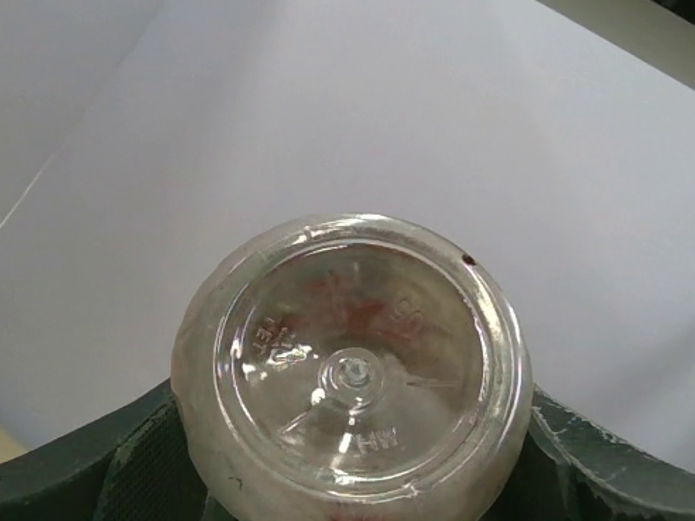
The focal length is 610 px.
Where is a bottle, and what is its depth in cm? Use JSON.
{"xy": [352, 384], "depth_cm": 9.6}
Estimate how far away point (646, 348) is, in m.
0.783
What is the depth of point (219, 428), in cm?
8.7
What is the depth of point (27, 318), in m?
0.896
